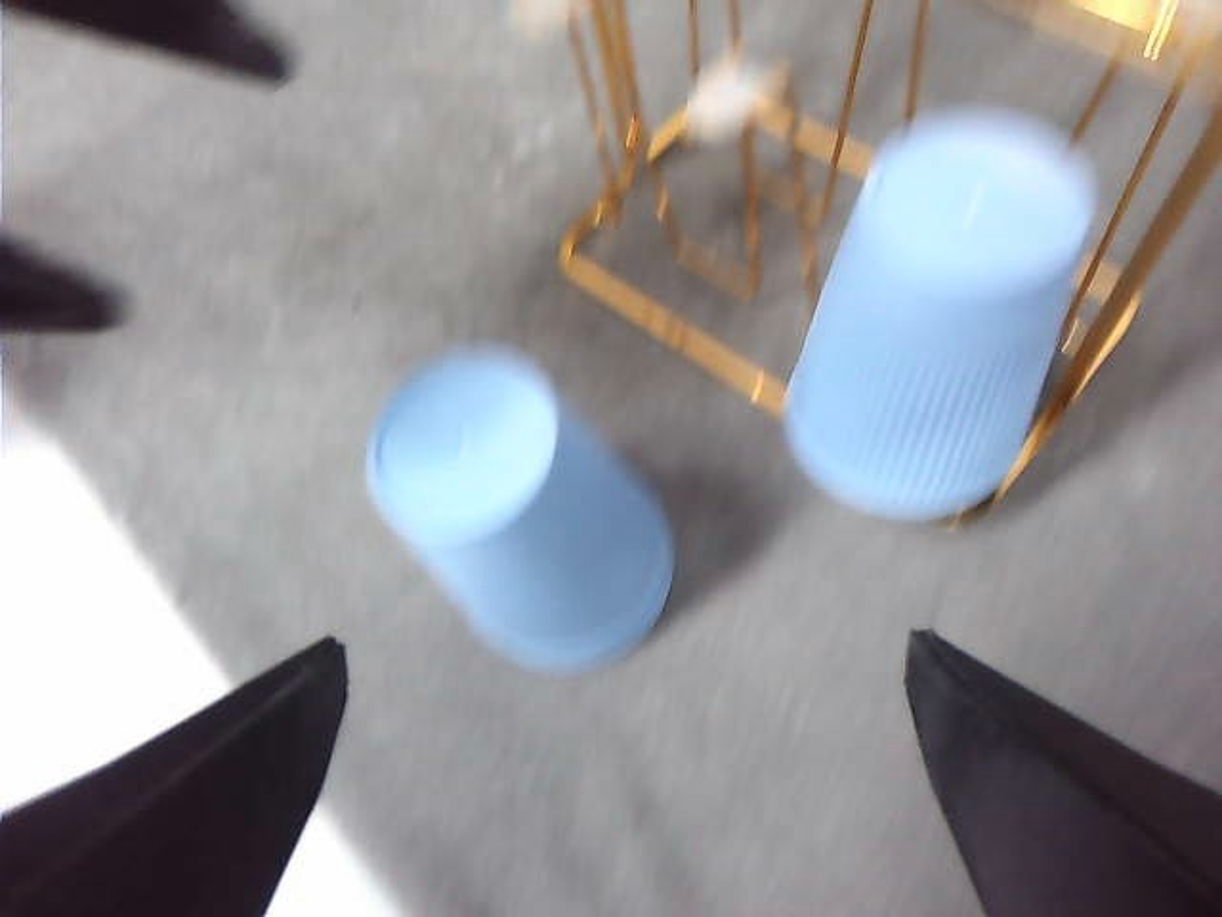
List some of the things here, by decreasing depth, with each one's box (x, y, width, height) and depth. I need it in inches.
blue plastic cup: [367, 348, 307, 324], 9.8 in
blue plastic cup: [785, 109, 309, 411], 9.5 in

